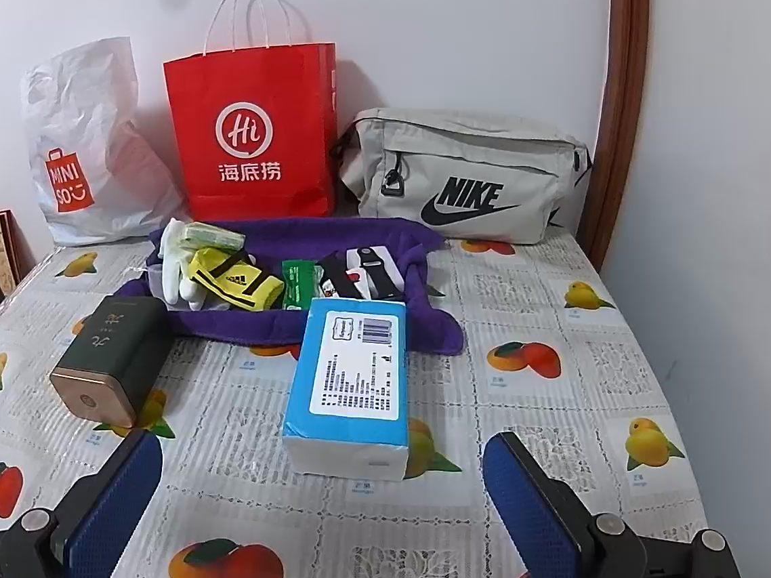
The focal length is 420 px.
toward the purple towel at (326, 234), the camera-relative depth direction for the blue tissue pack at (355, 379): farther
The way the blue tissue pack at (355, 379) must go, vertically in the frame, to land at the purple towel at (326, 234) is up.
